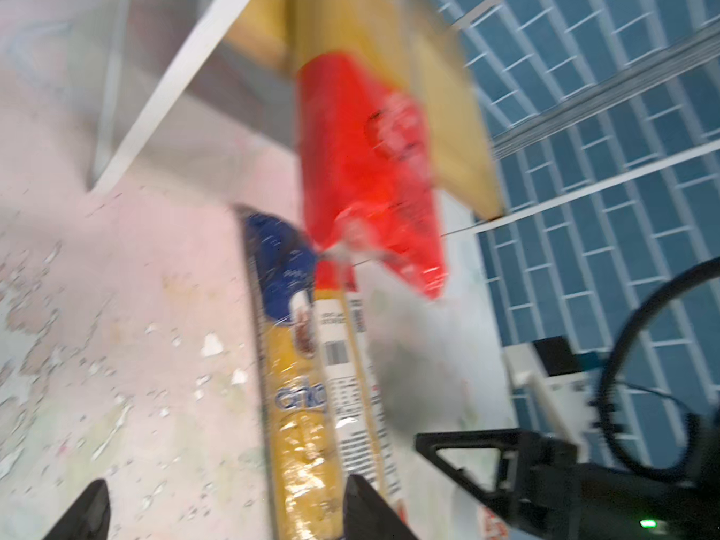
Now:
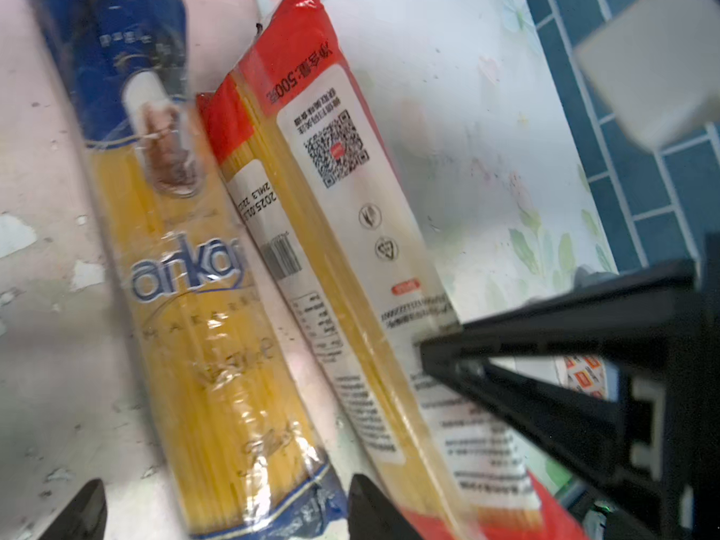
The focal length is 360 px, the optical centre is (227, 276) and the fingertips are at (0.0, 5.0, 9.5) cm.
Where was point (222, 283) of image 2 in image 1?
[320, 409]
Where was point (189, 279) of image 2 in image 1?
[306, 403]
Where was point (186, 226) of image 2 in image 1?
[308, 374]
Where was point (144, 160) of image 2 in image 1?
[294, 336]
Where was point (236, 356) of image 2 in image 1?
[323, 451]
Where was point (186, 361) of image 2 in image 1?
[299, 447]
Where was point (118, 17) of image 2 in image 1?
[294, 263]
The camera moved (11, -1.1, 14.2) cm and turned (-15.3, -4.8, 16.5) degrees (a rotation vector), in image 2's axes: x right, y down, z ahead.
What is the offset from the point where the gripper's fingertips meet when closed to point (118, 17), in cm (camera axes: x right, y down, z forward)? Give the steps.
Match in image 1: (294, 263)
Lens distortion: small
Without the rotation = (294, 263) rotated by (15.3, 4.8, -16.5) degrees = (309, 138)
Disparity in x = 309 - 118 = 191 px
Pixels from centre = 309 - 227 = 82 px
Depth = (focal length · move right - pixels from centre · move ahead) / disparity = (360 · 11 - 82 · 14.2) / 191 = (3960 - 1164.4) / 191 = 2795.6 / 191 = 14.6 cm
Right of the camera ≈ -4.4 cm
Down from the camera ≈ -9.8 cm
Offset = (right, down, depth) - fingertips = (-4.4, -9.8, 14.6) - (0.0, 5.0, 9.5) = (-4.4, -14.8, 5.1) cm
Between the fingers? no
